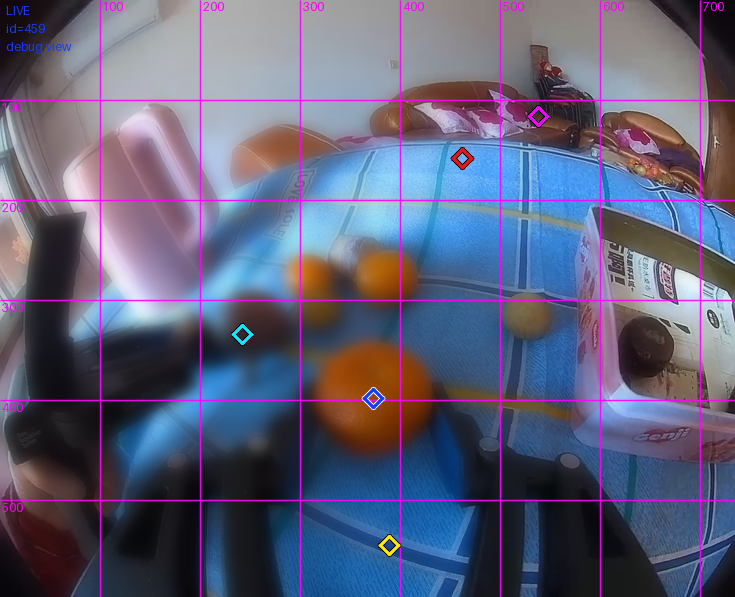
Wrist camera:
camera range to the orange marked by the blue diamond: 3.7 inches
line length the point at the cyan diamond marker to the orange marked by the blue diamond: 3.6 inches
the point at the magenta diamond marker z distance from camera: 82.1 inches
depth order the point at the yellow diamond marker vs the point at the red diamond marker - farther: The point at the red diamond marker
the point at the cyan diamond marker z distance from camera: 5.7 inches
